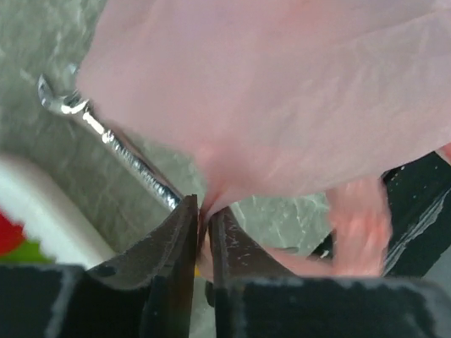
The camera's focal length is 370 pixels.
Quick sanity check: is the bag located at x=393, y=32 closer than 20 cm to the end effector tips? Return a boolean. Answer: true
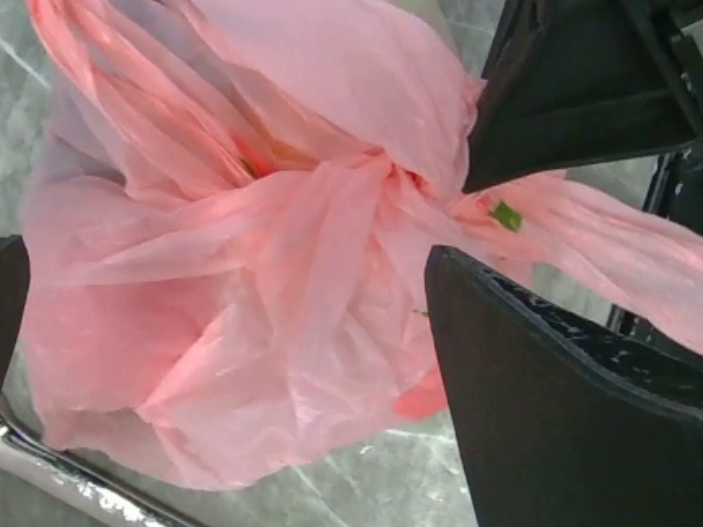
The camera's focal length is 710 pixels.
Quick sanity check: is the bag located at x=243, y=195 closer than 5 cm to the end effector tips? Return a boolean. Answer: false
